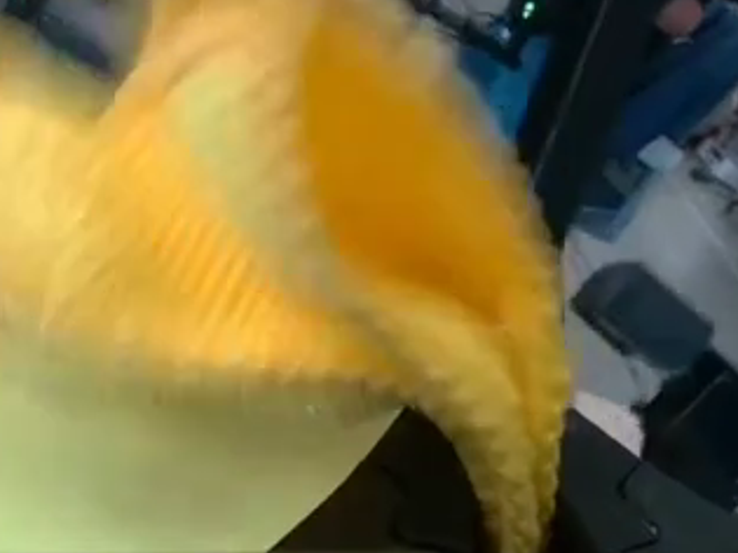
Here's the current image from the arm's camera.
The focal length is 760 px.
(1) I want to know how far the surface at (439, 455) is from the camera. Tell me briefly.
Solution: Roughly 76 mm.
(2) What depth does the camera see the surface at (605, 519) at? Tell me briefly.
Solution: 63 mm.
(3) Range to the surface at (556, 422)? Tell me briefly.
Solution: The camera is 80 mm from the surface at (556, 422).
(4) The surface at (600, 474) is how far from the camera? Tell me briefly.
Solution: It's about 71 mm away.
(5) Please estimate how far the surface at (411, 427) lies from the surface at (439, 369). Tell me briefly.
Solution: 7 mm
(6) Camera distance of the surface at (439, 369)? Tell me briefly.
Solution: Around 81 mm.
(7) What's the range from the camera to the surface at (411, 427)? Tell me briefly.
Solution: Roughly 83 mm from the viewpoint.
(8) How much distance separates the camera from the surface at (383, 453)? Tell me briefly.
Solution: That's 77 mm.
